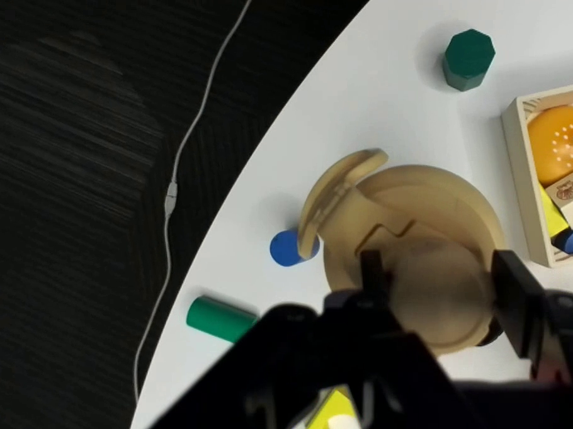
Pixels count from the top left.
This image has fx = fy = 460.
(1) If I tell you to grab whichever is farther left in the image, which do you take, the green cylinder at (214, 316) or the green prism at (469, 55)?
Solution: the green cylinder
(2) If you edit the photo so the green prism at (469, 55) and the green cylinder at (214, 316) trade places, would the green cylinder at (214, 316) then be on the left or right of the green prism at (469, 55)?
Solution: right
